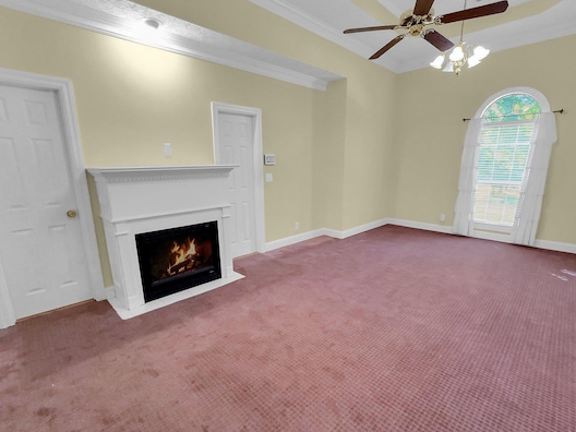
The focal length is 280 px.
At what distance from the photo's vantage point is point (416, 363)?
1.89m

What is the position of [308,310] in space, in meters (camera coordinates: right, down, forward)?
(0.20, 0.91, 2.61)

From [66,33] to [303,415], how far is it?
3.46 meters

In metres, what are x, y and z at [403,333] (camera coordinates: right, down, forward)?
(0.96, 0.98, 2.23)

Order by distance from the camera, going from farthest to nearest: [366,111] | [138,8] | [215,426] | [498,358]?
1. [366,111]
2. [138,8]
3. [498,358]
4. [215,426]

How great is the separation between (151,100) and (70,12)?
33.1 inches

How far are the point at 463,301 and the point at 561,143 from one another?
3.23 m

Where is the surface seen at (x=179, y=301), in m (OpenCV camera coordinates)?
(-1.12, 0.89, 2.83)

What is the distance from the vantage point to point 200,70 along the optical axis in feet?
10.9

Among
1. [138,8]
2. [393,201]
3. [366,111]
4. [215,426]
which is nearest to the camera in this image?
[215,426]

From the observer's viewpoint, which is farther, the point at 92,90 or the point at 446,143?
the point at 446,143

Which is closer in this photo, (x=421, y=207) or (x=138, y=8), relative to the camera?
(x=138, y=8)

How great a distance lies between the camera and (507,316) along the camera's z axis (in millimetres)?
2456

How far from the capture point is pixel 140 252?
8.86 feet

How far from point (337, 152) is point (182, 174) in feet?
9.17

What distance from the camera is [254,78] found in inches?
152

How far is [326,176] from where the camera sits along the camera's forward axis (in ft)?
16.2

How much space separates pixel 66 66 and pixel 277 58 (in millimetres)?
2199

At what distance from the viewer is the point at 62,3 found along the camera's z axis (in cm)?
237

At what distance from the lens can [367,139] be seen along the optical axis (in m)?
5.17

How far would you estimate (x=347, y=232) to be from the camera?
5.09 metres

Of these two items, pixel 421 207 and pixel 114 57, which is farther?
pixel 421 207

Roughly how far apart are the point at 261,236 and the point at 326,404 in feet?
9.56
